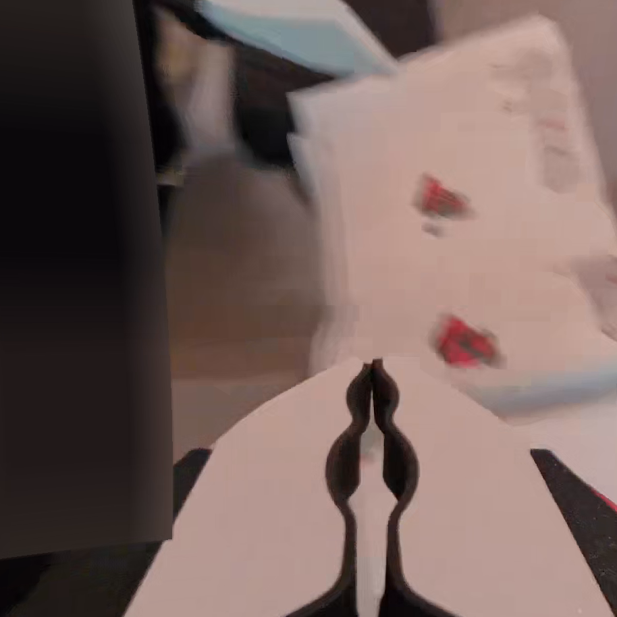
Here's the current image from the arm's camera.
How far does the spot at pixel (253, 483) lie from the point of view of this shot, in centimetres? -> 8.6
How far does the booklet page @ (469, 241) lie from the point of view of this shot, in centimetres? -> 24.5
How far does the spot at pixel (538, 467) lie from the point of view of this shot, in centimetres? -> 8.3
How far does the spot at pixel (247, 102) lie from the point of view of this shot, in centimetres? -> 33.6
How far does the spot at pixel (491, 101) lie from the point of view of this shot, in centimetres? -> 27.7
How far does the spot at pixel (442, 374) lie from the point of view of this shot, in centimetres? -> 20.2
